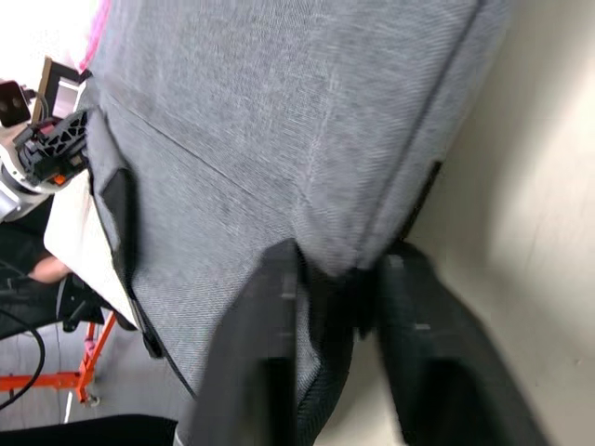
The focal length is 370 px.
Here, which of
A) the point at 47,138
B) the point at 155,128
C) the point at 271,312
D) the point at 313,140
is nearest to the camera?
the point at 271,312

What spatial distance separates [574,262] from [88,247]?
0.410 meters

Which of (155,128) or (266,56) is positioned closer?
(266,56)

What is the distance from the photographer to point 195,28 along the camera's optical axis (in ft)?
0.467

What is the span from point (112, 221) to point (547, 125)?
201mm

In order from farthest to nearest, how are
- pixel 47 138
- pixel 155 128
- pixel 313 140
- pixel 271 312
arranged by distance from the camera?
1. pixel 47 138
2. pixel 155 128
3. pixel 313 140
4. pixel 271 312

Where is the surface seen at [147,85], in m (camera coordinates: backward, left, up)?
(-0.193, 0.081, 0.071)

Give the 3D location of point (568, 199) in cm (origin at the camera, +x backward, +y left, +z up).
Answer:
(-8.2, -6.0, 0.5)

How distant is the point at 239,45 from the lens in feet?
0.398

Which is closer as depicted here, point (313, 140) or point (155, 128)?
point (313, 140)

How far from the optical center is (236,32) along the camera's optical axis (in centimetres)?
12.2

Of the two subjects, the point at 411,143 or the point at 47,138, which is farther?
the point at 47,138

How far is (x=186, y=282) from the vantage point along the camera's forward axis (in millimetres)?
142

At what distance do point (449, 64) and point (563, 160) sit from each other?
0.128 ft

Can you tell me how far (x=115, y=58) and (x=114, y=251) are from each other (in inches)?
5.09

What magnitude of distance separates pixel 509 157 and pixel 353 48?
0.150 ft

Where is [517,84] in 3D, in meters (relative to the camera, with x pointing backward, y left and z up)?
(-0.089, -0.053, 0.033)

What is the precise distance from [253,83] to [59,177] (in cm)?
30.8

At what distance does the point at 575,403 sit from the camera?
0.078 meters

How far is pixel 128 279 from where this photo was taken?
0.614ft

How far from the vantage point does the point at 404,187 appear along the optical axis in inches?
2.96

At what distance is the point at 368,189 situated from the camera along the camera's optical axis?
7.5cm

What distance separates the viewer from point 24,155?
332 millimetres
